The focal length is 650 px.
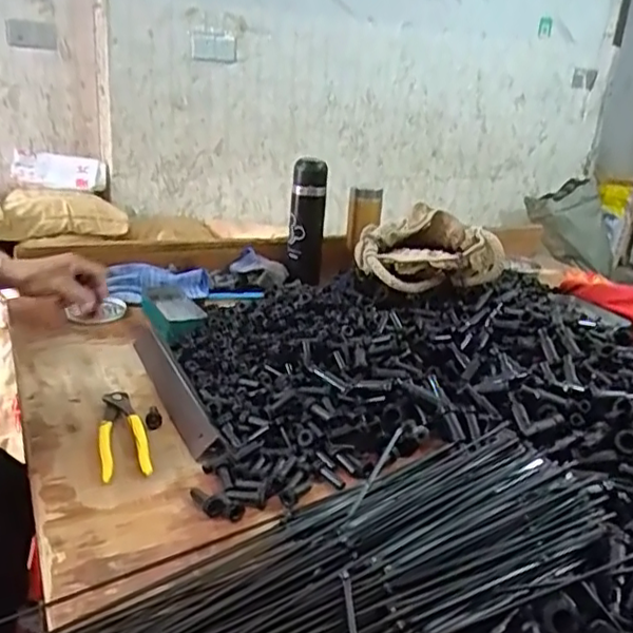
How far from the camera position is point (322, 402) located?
736mm

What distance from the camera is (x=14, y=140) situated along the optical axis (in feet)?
8.49

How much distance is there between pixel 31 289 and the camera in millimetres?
911

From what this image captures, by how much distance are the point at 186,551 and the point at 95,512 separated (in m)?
0.10

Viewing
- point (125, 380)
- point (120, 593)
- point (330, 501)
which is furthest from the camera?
point (125, 380)

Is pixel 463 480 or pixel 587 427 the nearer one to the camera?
pixel 463 480

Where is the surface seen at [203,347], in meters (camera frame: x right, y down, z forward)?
(-0.156, 0.043, 0.888)

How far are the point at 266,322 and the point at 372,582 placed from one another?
48.7cm

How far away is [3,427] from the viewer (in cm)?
117.8

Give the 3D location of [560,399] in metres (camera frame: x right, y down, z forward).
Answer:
(0.278, 0.094, 0.736)

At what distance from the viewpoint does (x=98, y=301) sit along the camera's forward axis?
95.7 cm

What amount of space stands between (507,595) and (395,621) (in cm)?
10.1

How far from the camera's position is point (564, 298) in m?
1.15

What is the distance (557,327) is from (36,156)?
237.4cm

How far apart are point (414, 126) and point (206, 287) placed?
6.485 ft

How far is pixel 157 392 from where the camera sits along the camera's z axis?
798 millimetres

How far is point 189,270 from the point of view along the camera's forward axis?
1128mm

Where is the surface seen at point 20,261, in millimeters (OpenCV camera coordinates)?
(-437, -82, 956)

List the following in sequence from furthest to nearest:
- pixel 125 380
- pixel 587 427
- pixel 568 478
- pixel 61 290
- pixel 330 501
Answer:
pixel 61 290 > pixel 125 380 > pixel 587 427 > pixel 330 501 > pixel 568 478

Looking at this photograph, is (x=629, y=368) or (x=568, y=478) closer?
(x=568, y=478)

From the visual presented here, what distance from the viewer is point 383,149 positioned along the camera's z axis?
9.468 feet

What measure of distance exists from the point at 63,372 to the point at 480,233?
661mm

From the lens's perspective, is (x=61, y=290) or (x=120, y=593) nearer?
(x=120, y=593)
